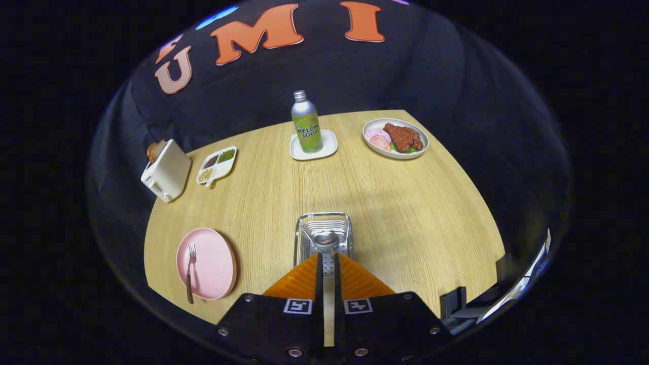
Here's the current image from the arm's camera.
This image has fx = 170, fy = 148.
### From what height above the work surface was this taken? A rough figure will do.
0.28 m

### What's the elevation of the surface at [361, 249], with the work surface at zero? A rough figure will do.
0.00 m

